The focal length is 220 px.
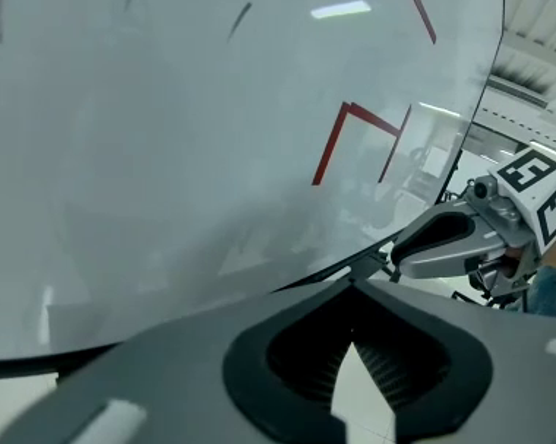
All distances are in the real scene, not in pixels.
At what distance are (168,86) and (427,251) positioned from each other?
0.23 meters

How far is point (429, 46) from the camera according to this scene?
18.0 cm

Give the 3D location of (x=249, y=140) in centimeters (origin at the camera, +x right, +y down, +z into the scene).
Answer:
(-2.0, -5.1, 13.9)

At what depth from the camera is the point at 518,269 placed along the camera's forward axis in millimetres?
133

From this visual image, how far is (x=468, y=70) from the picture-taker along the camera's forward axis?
1.013ft

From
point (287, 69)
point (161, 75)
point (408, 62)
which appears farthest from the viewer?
point (408, 62)

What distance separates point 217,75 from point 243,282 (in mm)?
173

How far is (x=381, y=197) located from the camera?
0.32 metres

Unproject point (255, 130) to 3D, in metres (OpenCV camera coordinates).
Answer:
(-0.017, -0.057, 0.137)

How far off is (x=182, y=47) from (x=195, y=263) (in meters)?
0.14

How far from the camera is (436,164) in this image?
0.47m

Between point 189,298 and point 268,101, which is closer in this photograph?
point 268,101

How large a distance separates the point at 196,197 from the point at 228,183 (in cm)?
2.2

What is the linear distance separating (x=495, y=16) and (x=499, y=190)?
27.64 inches

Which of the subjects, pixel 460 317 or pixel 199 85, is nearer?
pixel 460 317

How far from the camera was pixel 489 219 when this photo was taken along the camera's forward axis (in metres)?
0.15

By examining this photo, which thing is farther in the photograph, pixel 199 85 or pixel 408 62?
pixel 408 62

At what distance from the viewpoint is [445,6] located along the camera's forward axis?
14.6 cm

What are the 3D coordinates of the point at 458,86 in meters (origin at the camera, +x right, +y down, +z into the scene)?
(0.381, -0.292, 0.311)

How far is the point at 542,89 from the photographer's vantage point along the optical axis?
1329 millimetres

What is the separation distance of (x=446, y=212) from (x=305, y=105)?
0.19 m

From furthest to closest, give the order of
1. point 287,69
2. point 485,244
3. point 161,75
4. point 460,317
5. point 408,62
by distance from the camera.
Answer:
point 408,62
point 485,244
point 287,69
point 161,75
point 460,317

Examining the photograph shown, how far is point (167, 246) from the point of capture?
14.7 centimetres
